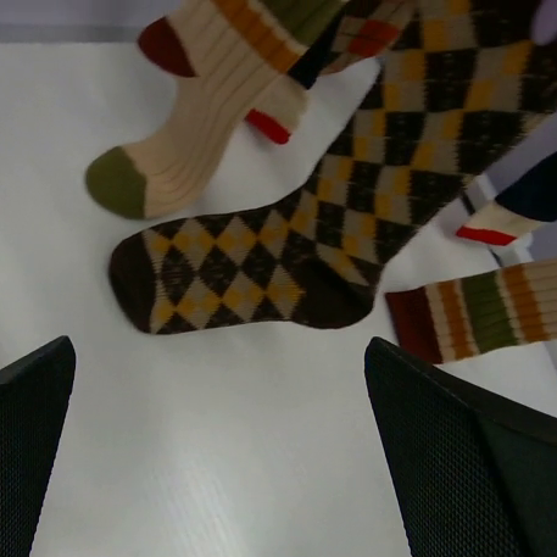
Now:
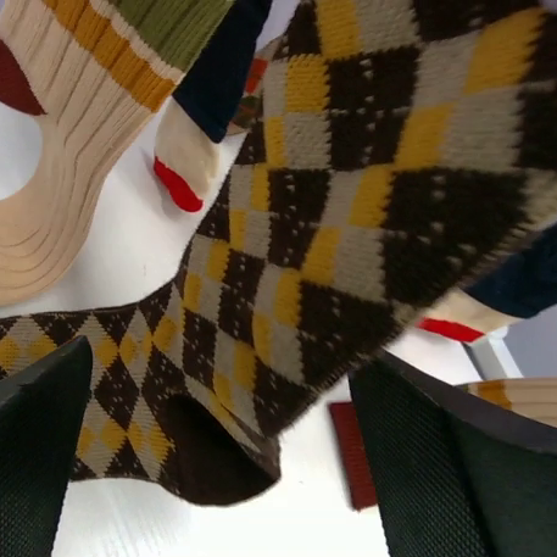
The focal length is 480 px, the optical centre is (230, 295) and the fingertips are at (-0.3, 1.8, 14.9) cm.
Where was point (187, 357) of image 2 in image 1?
[319, 231]
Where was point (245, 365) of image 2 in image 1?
[368, 225]
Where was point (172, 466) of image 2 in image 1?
[303, 305]
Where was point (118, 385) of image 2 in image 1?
[260, 260]
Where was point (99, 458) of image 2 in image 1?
[246, 310]
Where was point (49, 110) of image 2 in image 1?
[201, 74]
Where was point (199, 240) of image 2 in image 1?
[329, 157]
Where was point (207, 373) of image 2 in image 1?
[337, 237]
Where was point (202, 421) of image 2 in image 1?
[324, 274]
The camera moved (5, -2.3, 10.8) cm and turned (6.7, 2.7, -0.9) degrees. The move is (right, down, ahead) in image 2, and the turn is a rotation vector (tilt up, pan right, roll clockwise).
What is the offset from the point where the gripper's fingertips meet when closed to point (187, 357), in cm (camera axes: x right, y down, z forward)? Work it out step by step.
In image 1: (319, 231)
Lens distortion: small
Without the rotation = (319, 231) rotated by (-6.7, -2.7, 0.9) degrees = (296, 289)
Parallax in x = 296 - 187 = 109 px
Pixels from centre = 296 - 230 = 66 px
Depth = (focal length × move right - pixels from centre × move ahead) / parallax = (480 × 5 - 66 × 10.8) / 109 = (2400 - 712.8) / 109 = 1687.2 / 109 = 15.5 cm
Right of the camera = (x - centre x) × depth / focal length = (187 - 230) × 15.5 / 480 = -1.4 cm
Down from the camera = (y - centre y) × depth / focal length = (357 - 295) × 15.5 / 480 = 2.0 cm
Offset = (right, down, depth) - fingertips = (-1.4, 2.0, 15.5) - (-0.3, 1.8, 14.9) = (-1.1, 0.2, 0.6) cm
Between the fingers? yes
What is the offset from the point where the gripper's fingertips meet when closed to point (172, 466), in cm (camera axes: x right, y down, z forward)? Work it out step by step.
In image 1: (303, 305)
Lens distortion: small
Without the rotation = (303, 305) rotated by (-6.7, -2.7, 0.9) degrees = (280, 362)
Parallax in x = 280 - 172 = 108 px
Pixels from centre = 280 - 230 = 50 px
Depth = (focal length × move right - pixels from centre × move ahead) / parallax = (480 × 5 - 50 × 10.8) / 108 = (2400 - 540) / 108 = 1860 / 108 = 17.2 cm
Right of the camera = (x - centre x) × depth / focal length = (172 - 230) × 17.2 / 480 = -2.1 cm
Down from the camera = (y - centre y) × depth / focal length = (466 - 295) × 17.2 / 480 = 6.1 cm
Offset = (right, down, depth) - fingertips = (-2.1, 6.1, 17.2) - (-0.3, 1.8, 14.9) = (-1.8, 4.3, 2.3) cm
Between the fingers? no
